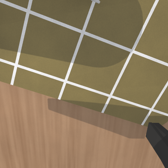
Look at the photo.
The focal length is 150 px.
Query: Estimate depth: the surface at <99, 135>.
(a) 8.2 centimetres (b) 15.9 centimetres
Result: (b)
Query: Roughly how much farther back than the surface at <4, 25> is the surface at <152, 99>?
(a) 3.2 centimetres (b) 0.7 centimetres (c) 0.3 centimetres (d) 1.5 centimetres
Result: (a)
Query: Depth estimate for the surface at <82, 131>, please.
(a) 8.5 centimetres (b) 28.8 centimetres (c) 15.6 centimetres (d) 53.1 centimetres
Result: (c)
Query: depth of the surface at <32, 57>
(a) 18.0 centimetres (b) 12.3 centimetres (c) 26.1 centimetres
Result: (b)
